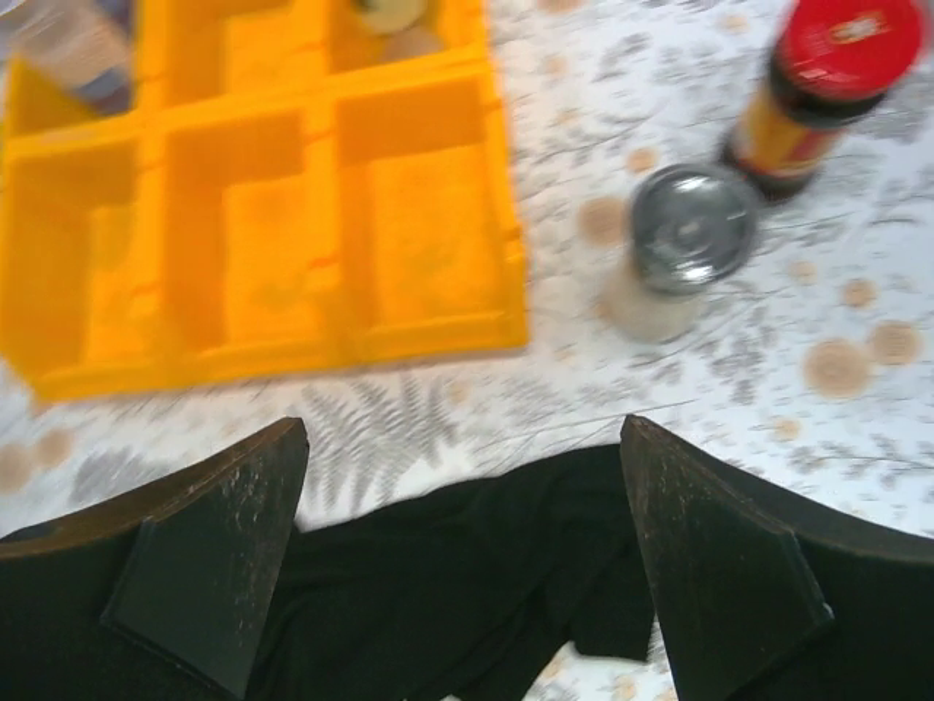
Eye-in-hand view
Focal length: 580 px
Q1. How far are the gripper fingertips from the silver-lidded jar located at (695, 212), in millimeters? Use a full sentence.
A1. The separation between the fingertips and the silver-lidded jar located at (695, 212) measures 188 mm.

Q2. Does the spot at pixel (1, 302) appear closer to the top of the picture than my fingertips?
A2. Yes.

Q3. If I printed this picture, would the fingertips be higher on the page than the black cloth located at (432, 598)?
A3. Yes.

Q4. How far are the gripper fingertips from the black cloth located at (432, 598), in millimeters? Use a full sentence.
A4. The separation between the fingertips and the black cloth located at (432, 598) measures 248 mm.

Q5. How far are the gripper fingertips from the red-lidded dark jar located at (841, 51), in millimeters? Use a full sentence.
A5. The separation between the fingertips and the red-lidded dark jar located at (841, 51) measures 279 mm.

